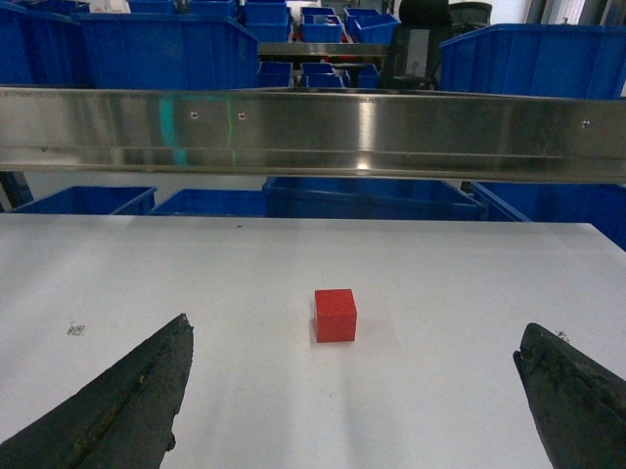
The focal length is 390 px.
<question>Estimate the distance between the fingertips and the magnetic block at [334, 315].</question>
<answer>approximately 25.1 cm</answer>
